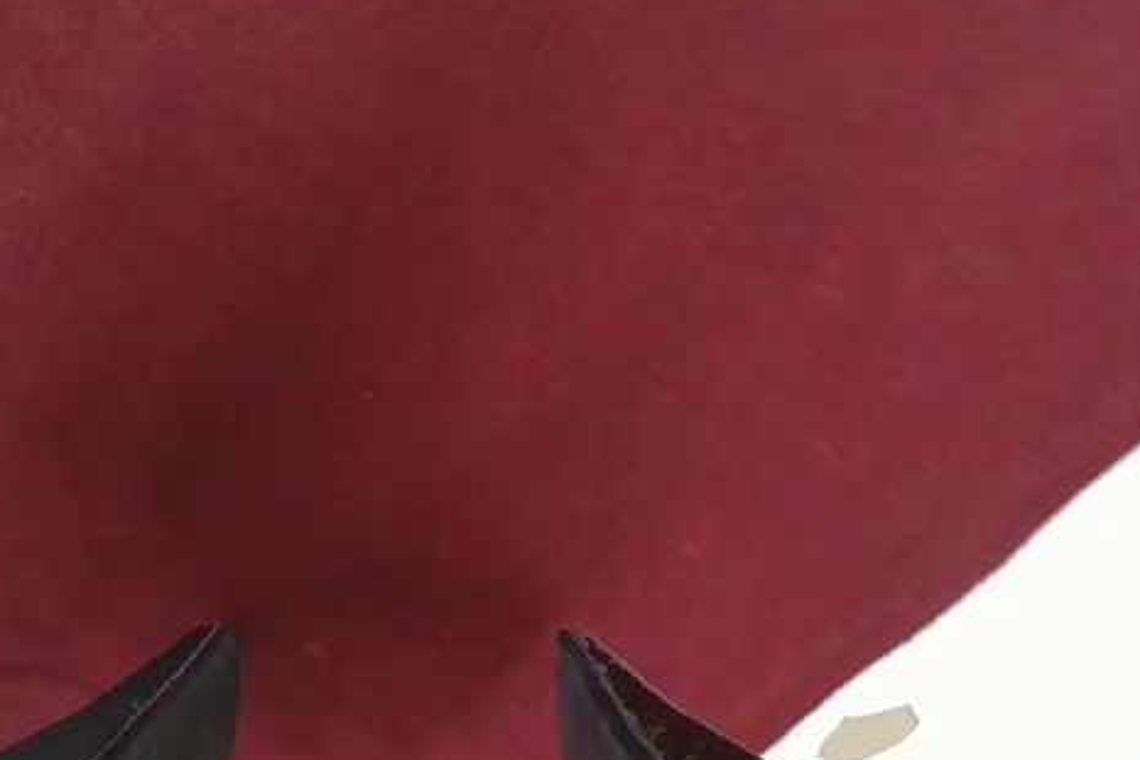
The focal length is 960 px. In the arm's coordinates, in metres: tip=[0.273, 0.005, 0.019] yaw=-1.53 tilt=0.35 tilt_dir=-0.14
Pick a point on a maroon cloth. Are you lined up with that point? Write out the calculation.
Maroon cloth: pixel (400, 283)
Going straight down, the gripper lands at: (392, 607)
Error right in the image ~ 0.001 m
Error up in the image ~ 0.055 m
Image right, in the arm's axes = (cos(yaw), sin(yaw)) = (cos(-1.53), sin(-1.53)) = (0.041, -0.999)
Image up, in the arm's axes = (-sin(yaw), cos(yaw)) = (0.999, 0.041)
Move = error right * image right + error up * image up = 0.001 * (0.041, -0.999) + 0.055 * (0.999, 0.041) = (0.055, 0.001) m
Target = tip + move = (0.273, 0.005) + (0.055, 0.001) = (0.328, 0.006) m
Distance to move = sqrt(0.055**2 + 0.001**2) = 0.055 m
Lined up (within 0.02 m)? 0.055 >= 0.02, so no
